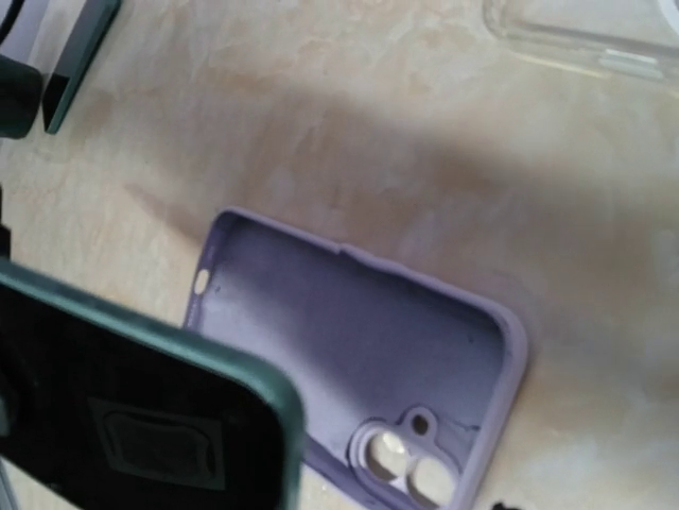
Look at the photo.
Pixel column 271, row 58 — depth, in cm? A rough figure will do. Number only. 25
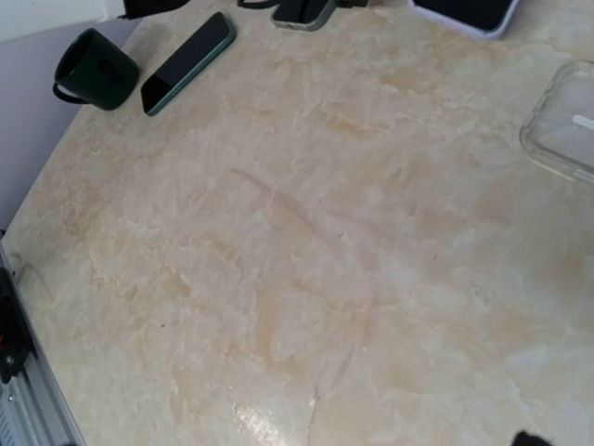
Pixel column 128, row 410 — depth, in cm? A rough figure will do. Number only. 39
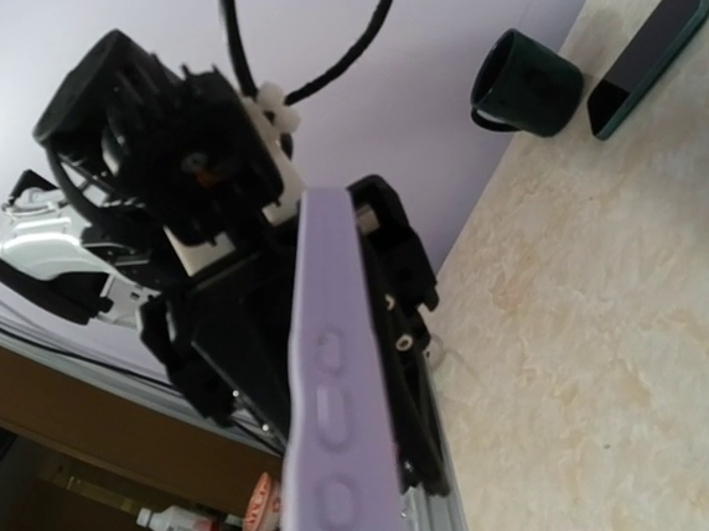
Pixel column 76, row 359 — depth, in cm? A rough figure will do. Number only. 87
